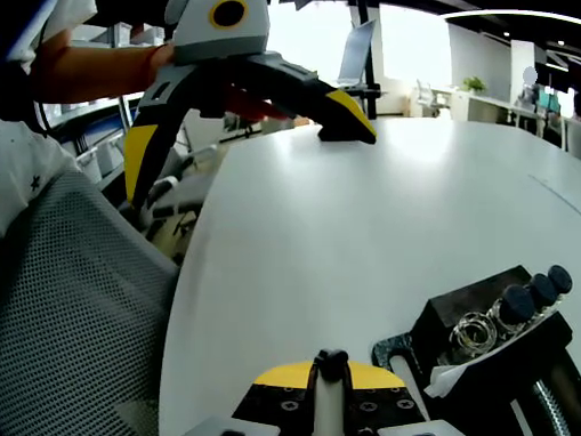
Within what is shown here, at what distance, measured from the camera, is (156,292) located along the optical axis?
0.659ft

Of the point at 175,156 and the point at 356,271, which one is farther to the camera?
the point at 175,156

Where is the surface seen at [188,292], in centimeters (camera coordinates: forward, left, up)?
(19.9, 9.4, -6.4)

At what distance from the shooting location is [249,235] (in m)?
0.253

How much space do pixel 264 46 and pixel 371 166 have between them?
0.250 m

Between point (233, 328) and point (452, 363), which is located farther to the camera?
point (233, 328)

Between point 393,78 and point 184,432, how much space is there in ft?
16.209

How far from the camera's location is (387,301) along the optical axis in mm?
154

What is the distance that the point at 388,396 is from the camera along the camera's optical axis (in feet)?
0.206

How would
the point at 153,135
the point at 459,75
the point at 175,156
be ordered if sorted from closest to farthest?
1. the point at 153,135
2. the point at 175,156
3. the point at 459,75

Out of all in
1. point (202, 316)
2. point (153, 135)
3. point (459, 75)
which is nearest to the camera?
point (153, 135)

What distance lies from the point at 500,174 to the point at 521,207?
0.116m

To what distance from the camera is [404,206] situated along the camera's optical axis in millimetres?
252

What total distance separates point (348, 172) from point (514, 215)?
241 mm

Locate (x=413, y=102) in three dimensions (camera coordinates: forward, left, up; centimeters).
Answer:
(368.6, -215.3, 222.4)

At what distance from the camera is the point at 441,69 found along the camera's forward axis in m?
3.465

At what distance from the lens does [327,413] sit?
98 mm

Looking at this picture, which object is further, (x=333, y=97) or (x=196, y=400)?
(x=333, y=97)

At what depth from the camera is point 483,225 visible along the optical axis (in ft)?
0.655

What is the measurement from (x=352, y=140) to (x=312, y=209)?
280mm

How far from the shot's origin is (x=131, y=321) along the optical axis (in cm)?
16.3

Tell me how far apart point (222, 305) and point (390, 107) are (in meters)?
4.871

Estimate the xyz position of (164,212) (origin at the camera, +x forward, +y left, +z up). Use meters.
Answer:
(1.250, 0.716, 0.048)
